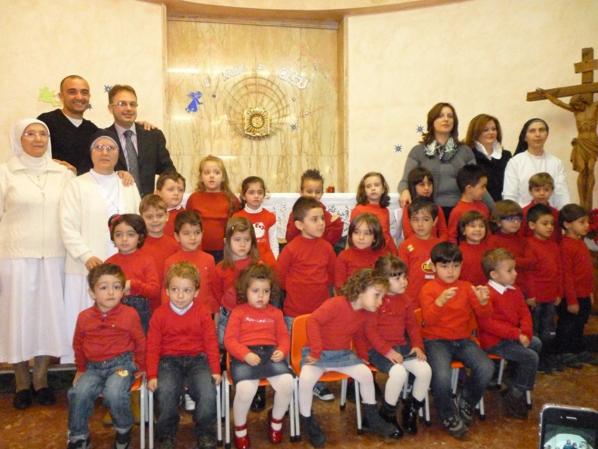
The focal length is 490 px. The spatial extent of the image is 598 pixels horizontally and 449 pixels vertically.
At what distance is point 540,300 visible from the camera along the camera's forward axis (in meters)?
4.08

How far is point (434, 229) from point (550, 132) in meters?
4.21

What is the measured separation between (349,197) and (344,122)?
3.38 meters

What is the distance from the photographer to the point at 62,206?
11.2 feet

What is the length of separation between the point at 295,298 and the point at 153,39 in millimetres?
5240

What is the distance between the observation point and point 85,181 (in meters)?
3.49

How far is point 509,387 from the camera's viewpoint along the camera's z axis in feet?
11.2

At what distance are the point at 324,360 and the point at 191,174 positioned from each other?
516 centimetres

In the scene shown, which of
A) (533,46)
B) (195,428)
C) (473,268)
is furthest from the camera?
(533,46)

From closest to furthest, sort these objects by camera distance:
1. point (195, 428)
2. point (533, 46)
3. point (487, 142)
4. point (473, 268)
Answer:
point (195, 428) → point (473, 268) → point (487, 142) → point (533, 46)

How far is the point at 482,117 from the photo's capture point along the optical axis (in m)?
4.52

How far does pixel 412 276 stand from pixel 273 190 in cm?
458

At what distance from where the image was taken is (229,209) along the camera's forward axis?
155 inches

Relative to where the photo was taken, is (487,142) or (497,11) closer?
(487,142)

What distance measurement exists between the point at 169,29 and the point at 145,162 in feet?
13.5

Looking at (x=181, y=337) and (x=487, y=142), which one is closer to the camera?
(x=181, y=337)

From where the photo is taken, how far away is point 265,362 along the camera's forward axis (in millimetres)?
3008

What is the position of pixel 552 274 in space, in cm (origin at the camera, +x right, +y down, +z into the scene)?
(209, 41, 404)

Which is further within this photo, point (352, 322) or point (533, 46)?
point (533, 46)

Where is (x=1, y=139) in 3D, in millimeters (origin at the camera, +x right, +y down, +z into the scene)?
(-3951, -1133, 6535)

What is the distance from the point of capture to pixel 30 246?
11.2 ft

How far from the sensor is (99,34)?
6.92 metres

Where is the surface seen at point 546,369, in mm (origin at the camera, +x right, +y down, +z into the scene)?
(2071, 1210, 4117)
